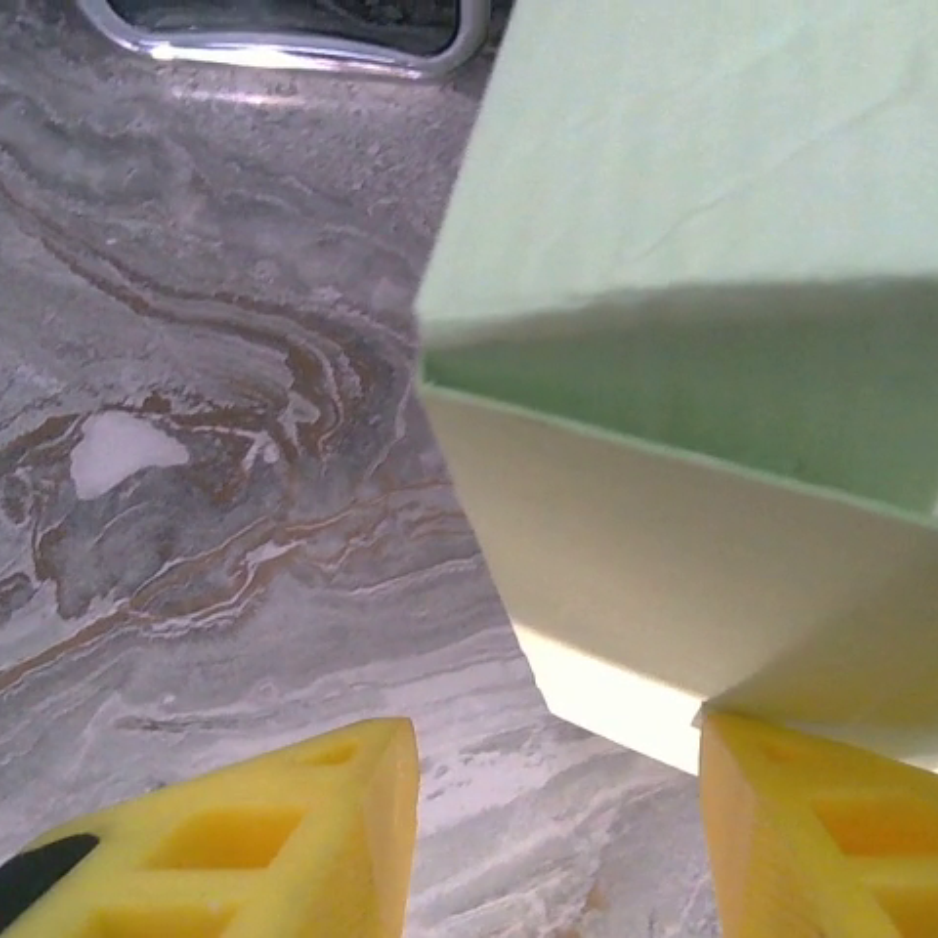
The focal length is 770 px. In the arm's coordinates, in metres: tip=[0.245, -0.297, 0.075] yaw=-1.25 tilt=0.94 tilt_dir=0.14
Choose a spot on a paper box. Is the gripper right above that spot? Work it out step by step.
Paper box: at (780, 546)
Going straight down, the gripper lands at: (480, 794)
Offset right in the image ≈ 0.007 m
Offset up in the image ≈ 0.010 m
Image right, in the arm's axes = (cos(yaw), sin(yaw)) = (cos(-1.25), sin(-1.25)) = (0.315, -0.949)
Image up, in the arm's axes = (-sin(yaw), cos(yaw)) = (0.949, 0.315)
Move = offset right × image right + offset up × image up = 0.007 × (0.315, -0.949) + 0.010 × (0.949, 0.315) = (0.012, -0.003) m
New position = tip + move = (0.245, -0.297) + (0.012, -0.003) = (0.257, -0.300) m
Length of the move = √(0.012² + (-0.003)²) = 0.012 m
Lined up (within 0.02 m)? 0.012 < 0.02, so yes
